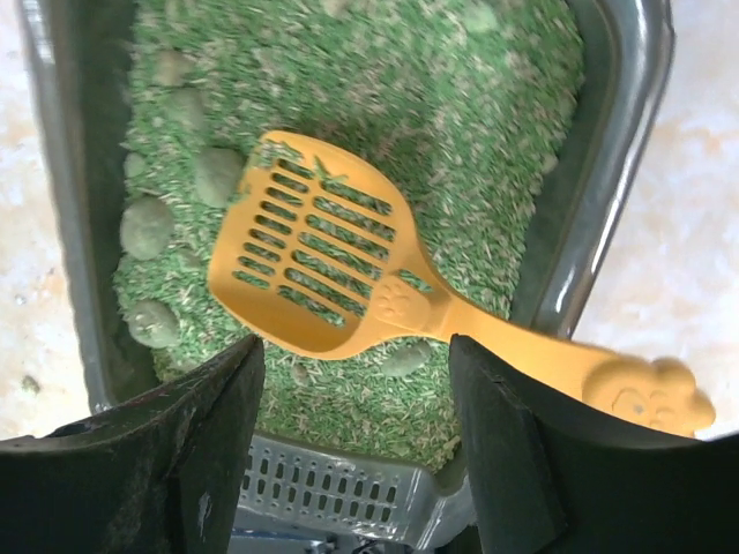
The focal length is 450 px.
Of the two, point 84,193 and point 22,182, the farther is point 22,182.
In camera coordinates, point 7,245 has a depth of 0.328 m.
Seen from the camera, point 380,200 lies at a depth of 0.240 m.
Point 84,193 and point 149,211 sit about 0.050 m from each other.
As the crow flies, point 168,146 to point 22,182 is 0.138 m.
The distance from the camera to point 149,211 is 0.253 m.
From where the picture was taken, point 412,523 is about 0.269 m away.
